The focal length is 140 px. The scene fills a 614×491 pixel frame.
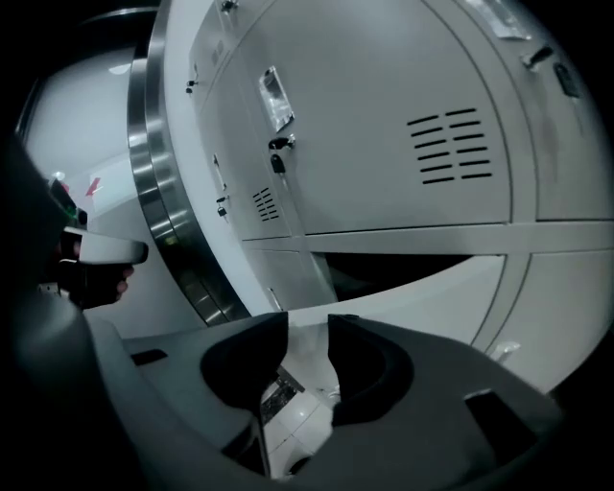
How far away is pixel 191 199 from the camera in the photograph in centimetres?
38.7

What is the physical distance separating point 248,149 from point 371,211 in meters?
0.263

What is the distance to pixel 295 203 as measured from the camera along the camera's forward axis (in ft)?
0.799

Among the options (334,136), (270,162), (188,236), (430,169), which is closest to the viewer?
(430,169)

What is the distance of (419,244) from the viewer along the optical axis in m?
0.143

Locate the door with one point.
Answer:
(433, 298)

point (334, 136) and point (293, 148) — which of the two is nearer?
point (334, 136)

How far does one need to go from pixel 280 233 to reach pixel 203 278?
1.178 feet

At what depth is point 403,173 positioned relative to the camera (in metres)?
0.127

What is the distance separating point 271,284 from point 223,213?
0.924 feet

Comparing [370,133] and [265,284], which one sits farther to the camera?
[265,284]

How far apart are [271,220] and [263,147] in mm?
148

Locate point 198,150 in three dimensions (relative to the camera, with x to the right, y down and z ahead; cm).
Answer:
(-38.2, -32.6, 37.9)

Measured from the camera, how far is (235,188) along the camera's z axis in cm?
34.8

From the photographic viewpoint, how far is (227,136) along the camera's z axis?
0.899 ft

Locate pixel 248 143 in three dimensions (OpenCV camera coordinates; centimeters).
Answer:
(-11.8, -20.1, 24.4)

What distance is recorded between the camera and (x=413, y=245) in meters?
0.149

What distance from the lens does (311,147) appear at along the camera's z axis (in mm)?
177
